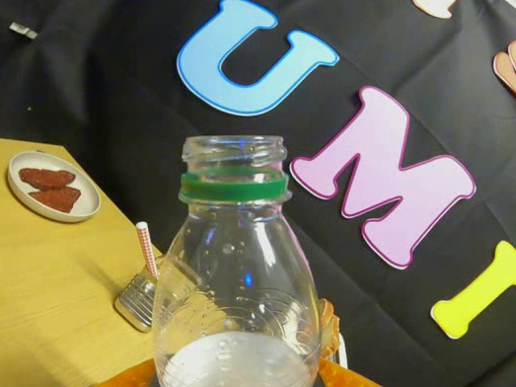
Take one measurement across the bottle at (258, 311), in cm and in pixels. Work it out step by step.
Real span ≈ 5.4 cm
Edges: (153, 311), (319, 311)
Span in pixels = 319 - 153 = 166 px
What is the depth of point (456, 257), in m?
0.610
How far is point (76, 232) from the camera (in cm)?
57.9
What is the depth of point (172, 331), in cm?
9.7
